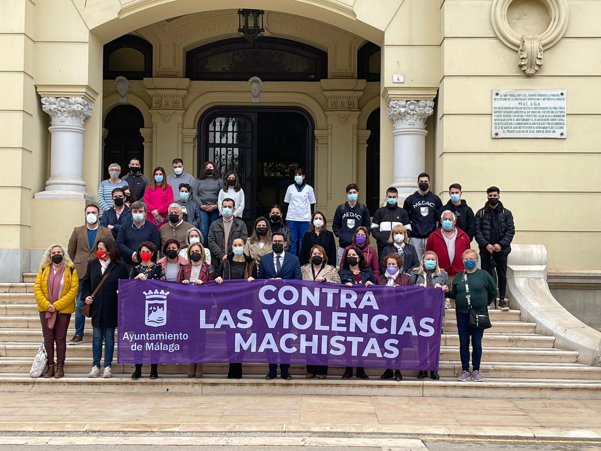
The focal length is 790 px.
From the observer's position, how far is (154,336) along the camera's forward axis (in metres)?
10.7

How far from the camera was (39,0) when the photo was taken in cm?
1477

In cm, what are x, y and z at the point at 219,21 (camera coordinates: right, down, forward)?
(-195, -488, 1888)

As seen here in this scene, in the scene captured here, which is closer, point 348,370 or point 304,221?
point 348,370

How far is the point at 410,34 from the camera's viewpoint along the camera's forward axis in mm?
14789

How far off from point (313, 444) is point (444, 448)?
1.26 m

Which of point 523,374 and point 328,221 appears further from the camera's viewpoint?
point 328,221

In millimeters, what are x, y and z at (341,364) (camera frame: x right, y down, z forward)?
(557, 1881, 10672)

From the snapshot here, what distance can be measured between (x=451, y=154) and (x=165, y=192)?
16.7 feet

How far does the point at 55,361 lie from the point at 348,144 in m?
10.1

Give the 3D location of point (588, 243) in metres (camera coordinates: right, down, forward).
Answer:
(5.09, 0.31, 13.90)

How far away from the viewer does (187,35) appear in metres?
19.1

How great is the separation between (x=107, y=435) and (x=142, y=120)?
12705 millimetres

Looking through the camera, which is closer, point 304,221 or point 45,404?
point 45,404

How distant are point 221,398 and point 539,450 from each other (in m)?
4.03

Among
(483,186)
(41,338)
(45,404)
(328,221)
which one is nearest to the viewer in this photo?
(45,404)

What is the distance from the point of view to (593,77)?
46.0 ft

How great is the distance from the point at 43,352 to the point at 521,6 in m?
10.1

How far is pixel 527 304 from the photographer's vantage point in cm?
1234

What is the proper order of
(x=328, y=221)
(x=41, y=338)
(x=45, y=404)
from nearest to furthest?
(x=45, y=404) → (x=41, y=338) → (x=328, y=221)

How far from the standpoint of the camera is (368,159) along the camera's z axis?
19391 millimetres

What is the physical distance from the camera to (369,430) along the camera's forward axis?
823 cm

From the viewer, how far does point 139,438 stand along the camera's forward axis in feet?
25.9
